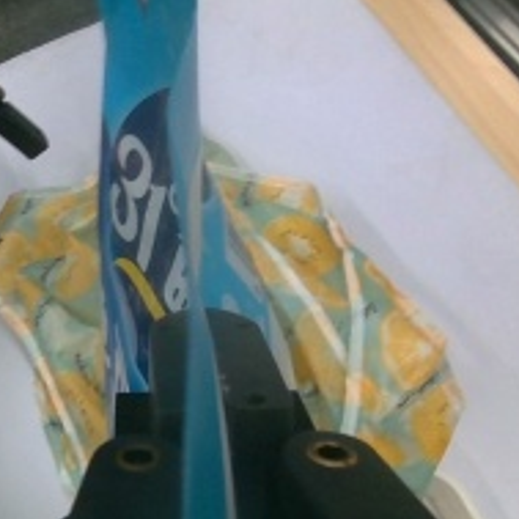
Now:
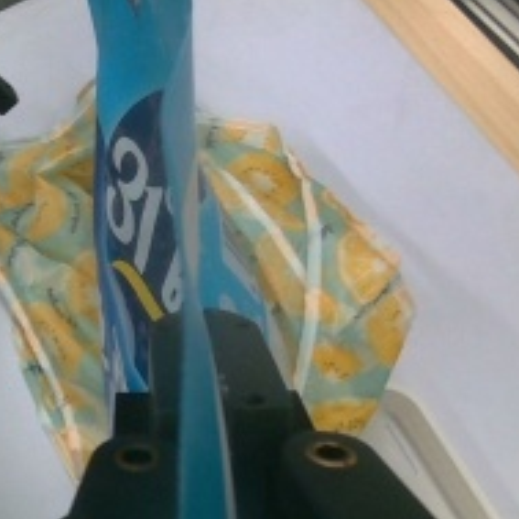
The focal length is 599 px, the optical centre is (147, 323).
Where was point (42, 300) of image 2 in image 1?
[70, 367]
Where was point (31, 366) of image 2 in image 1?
[52, 422]
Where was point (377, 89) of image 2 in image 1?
[418, 147]
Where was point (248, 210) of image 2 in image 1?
[288, 284]
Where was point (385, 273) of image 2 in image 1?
[430, 357]
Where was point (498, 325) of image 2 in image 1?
out of view
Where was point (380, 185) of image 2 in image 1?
[419, 248]
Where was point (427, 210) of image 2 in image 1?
[467, 277]
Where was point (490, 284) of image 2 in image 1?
out of view
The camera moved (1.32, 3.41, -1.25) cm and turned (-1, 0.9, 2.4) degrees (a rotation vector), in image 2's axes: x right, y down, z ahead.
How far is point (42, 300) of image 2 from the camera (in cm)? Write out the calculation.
In image 1: (70, 367)
Lens distortion: small
With the camera's turn undone = (70, 367) rotated by (1, -0.9, -2.4) degrees = (62, 360)
Shift in y = 360 - 300 = 60 px
Pixels from centre = 360 - 323 = 37 px
Depth = (focal length * move down - pixels from centre * move ahead) / shift = (599 * 3.41 - 37 * (-1.25)) / 60 = (2042.59 - (-46.25)) / 60 = 2088.84 / 60 = 34.8 cm
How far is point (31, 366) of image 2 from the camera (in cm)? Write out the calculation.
In image 1: (52, 422)
Lens distortion: small
With the camera's turn undone = (52, 422) rotated by (1, -0.9, -2.4) degrees = (47, 416)
Shift in y = 416 - 366 = 50 px
Pixels from centre = 416 - 323 = 93 px
Depth = (focal length * move down - pixels from centre * move ahead) / shift = (599 * 3.41 - 93 * (-1.25)) / 50 = (2042.59 - (-116.25)) / 50 = 2158.84 / 50 = 43.2 cm
